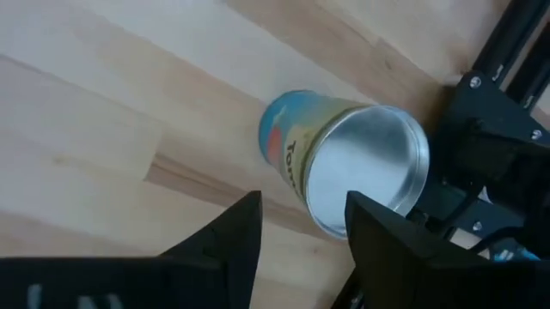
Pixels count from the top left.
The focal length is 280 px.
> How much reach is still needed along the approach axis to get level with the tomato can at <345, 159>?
1.8 centimeters
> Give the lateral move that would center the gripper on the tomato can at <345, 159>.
right 1.8 centimeters
